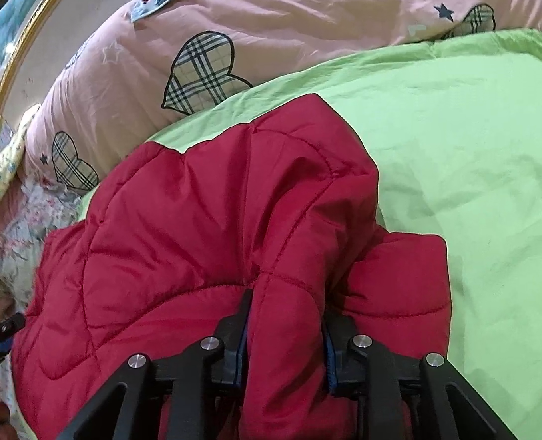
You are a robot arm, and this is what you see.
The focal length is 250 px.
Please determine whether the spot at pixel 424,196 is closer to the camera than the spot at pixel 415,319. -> No.
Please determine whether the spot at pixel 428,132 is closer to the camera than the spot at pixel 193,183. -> No.
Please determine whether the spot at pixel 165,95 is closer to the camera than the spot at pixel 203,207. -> No.
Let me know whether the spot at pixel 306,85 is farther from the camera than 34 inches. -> No.
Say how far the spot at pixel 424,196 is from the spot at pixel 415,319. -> 4.0 inches.
